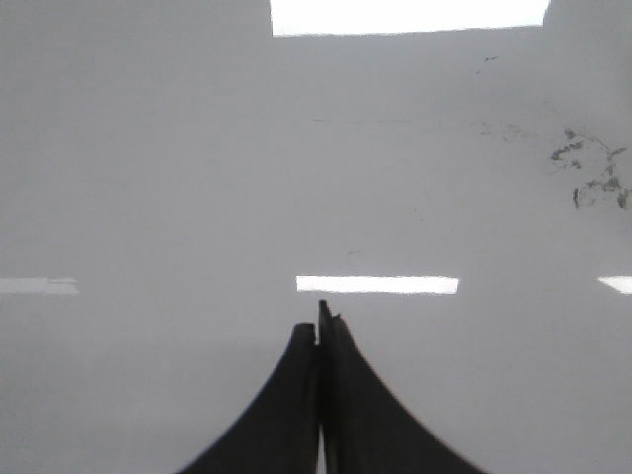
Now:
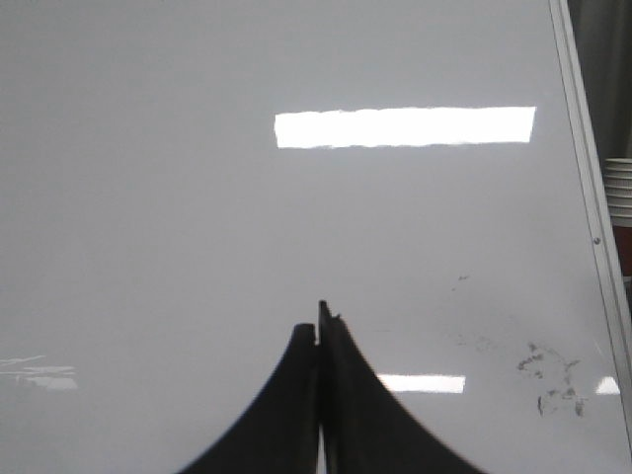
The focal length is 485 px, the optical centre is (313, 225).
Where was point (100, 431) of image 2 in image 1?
[61, 240]
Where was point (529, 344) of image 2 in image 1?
[566, 131]
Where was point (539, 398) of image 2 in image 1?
[576, 190]
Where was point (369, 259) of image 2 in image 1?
[375, 40]
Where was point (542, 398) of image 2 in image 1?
[579, 190]
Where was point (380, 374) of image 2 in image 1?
[388, 171]
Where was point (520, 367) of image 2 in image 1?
[555, 157]
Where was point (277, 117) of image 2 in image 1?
out of view
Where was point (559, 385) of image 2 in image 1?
[600, 176]
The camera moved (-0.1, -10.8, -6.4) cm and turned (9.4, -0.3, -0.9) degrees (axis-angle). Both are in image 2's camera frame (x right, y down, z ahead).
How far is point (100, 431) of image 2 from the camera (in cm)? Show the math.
Same point in image 1: (61, 240)
Lens distortion: small
Corrected for the turn = (61, 240) rotated by (-9.4, 0.3, 0.9) degrees = (59, 317)
Parallax in y = 317 - 431 = -114 px
Pixels from centre = 317 - 225 = 92 px
Depth = (focal length * move down - pixels from centre * move ahead) / parallax = (485 * (-10.8) - 92 * (-6.4)) / (-114) = (-5238 - (-588.8)) / (-114) = -4649.2 / (-114) = 40.8 cm
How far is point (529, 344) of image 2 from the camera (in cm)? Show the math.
Same point in image 1: (566, 131)
Lens distortion: small
Corrected for the turn = (566, 131) rotated by (-9.4, 0.3, 0.9) degrees = (566, 215)
Parallax in y = 215 - 344 = -129 px
Pixels from centre = 215 - 225 = -10 px
Depth = (focal length * move down - pixels from centre * move ahead) / parallax = (485 * (-10.8) - (-10) * (-6.4)) / (-129) = (-5238 - 64) / (-129) = -5302 / (-129) = 41.1 cm
